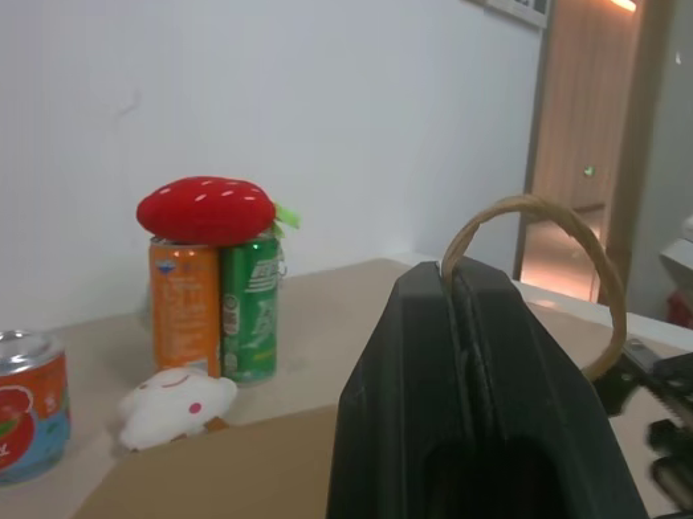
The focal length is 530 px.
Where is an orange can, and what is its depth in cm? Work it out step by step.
Location: (182, 269)
Edge pixels: (151, 308), (218, 305)
Span in the image = √((218 − 151)² + (308 − 305)²) = 67 px
Physical span ≈ 5.5 cm
Distance = focal length × physical span / span in the image = 530 × 5.5 / 67 = 43.5 cm
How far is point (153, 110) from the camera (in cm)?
61.8
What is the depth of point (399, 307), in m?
0.075
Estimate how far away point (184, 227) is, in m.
0.435
